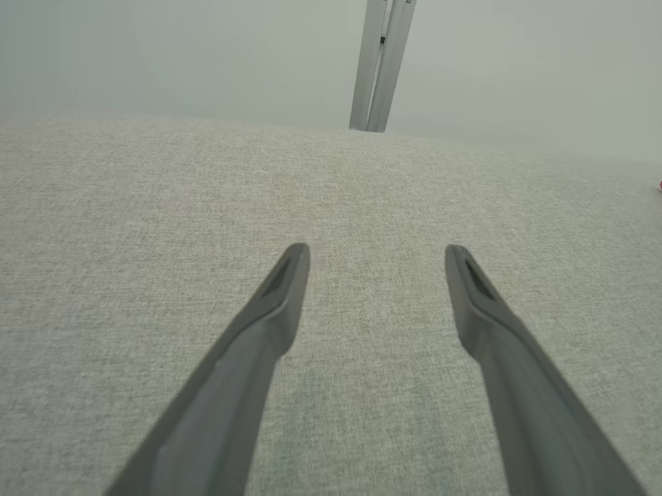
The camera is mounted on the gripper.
### Quick one: the surface at x=339, y=373 nearer the lens than the surface at x=555, y=243? Return a boolean.
true

### Depth estimate for the surface at x=643, y=96, please. No need to be exact.
25 inches

### Depth to the surface at x=529, y=23, please. No need to be exact.
21 inches

### Can you tell me whether the surface at x=407, y=461 or the surface at x=346, y=41 is closer to the camera?
the surface at x=407, y=461

### From the camera, how far is the surface at x=484, y=226? No need to be exact.
9 inches

